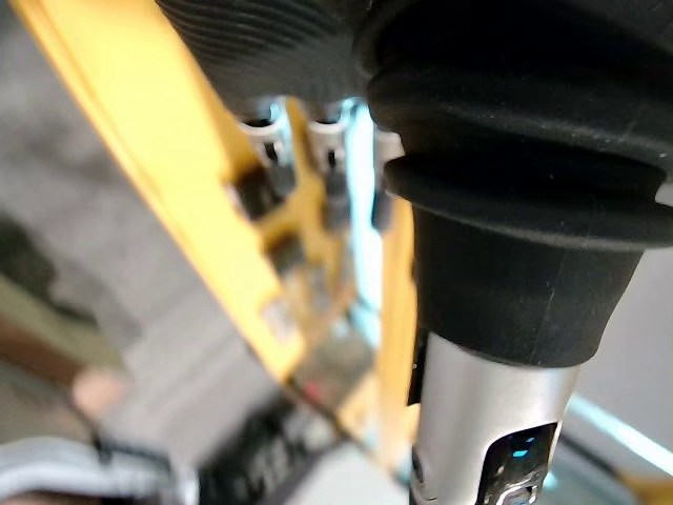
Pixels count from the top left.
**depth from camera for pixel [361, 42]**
It's about 0.064 metres away.

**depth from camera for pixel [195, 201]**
It's about 0.600 metres away.

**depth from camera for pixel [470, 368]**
It's about 0.065 metres away.

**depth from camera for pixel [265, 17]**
It's about 0.066 metres away.

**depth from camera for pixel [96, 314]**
It's about 0.799 metres away.

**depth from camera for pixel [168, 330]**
It's about 1.011 metres away.

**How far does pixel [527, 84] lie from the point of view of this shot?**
About 0.047 metres from the camera.

